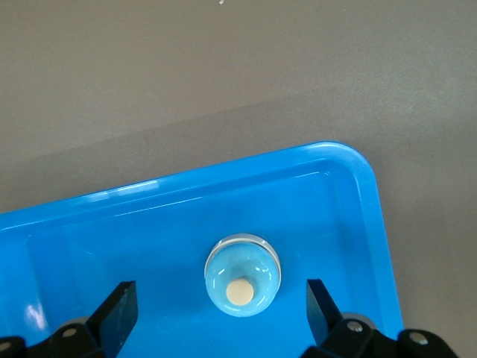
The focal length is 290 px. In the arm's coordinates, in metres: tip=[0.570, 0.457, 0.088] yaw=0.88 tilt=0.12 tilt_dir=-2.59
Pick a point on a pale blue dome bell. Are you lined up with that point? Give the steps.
Pale blue dome bell: at (242, 272)
Spot straight below the gripper: (235, 249)
Gap right in the image ≈ 0.006 m
Gap up in the image ≈ -0.015 m
Image right, in the arm's axes = (cos(yaw), sin(yaw)) = (cos(0.88), sin(0.88)) = (0.637, 0.771)
Image up, in the arm's axes = (-sin(yaw), cos(yaw)) = (-0.771, 0.637)
Move = gap right × image right + gap up × image up = 0.006 × (0.637, 0.771) + (-0.015) × (-0.771, 0.637) = (0.015, -0.005) m
Target = tip + move = (0.570, 0.457) + (0.015, -0.005) = (0.585, 0.452) m
Distance to move = √(0.015² + (-0.005)²) = 0.016 m
Lined up (within 0.02 m)? 0.016 < 0.02, so yes
